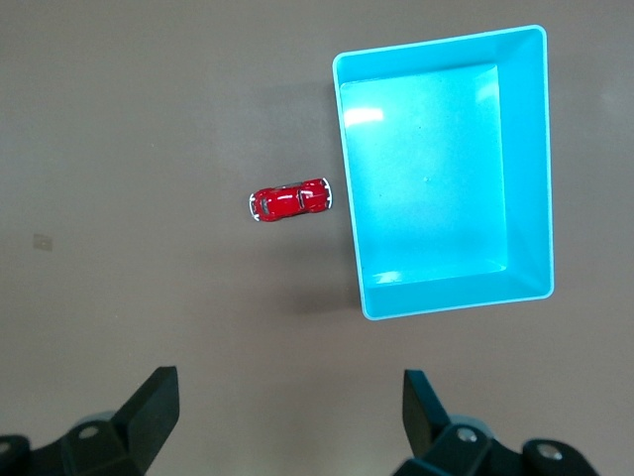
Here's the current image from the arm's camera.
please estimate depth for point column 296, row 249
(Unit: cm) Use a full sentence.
Looking through the camera, point column 296, row 249 is about 56.8cm away.
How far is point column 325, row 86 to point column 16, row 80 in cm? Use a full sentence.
Point column 16, row 80 lies at a distance from point column 325, row 86 of about 43.3cm.
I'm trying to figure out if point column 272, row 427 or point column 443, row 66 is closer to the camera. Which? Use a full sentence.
Between point column 272, row 427 and point column 443, row 66, the one more in the foreground is point column 443, row 66.
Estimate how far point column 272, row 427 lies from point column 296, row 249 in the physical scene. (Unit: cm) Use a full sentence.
Measured in 3D, the distance from point column 296, row 249 to point column 272, row 427 is 29.5cm.
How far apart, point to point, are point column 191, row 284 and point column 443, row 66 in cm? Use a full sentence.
From point column 191, row 284 to point column 443, row 66 it is 47.2cm.
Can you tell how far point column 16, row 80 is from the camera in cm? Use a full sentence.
The z-distance from the camera to point column 16, row 80 is 53.2cm.
